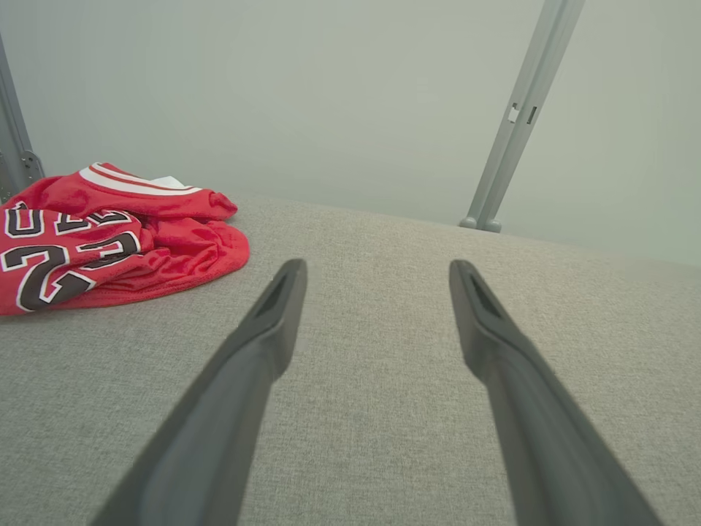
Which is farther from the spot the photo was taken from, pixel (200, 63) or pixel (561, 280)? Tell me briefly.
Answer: I think pixel (200, 63).
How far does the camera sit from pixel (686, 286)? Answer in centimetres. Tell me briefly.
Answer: 44.8 centimetres from the camera.
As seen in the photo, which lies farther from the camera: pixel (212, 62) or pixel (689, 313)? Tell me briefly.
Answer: Pixel (212, 62) is the more distant one.
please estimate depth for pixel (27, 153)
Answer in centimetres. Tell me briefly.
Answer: The camera is 71.3 centimetres from pixel (27, 153).
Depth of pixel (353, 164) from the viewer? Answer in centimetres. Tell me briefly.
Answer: I'd say 72.2 centimetres.
